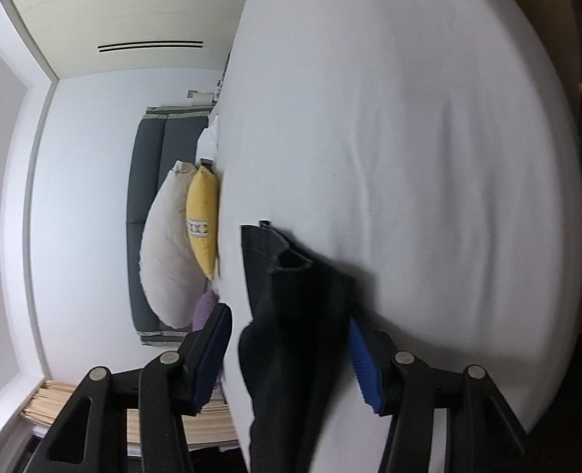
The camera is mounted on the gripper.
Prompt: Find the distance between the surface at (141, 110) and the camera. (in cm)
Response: 184.5 cm

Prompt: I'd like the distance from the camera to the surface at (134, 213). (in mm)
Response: 1806 mm

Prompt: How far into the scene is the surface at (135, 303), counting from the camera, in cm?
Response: 180.9 cm

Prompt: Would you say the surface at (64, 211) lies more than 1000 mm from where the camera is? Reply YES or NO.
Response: YES

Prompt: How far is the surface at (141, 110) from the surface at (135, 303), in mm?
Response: 1683 mm

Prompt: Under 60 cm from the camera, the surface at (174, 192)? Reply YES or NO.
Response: NO

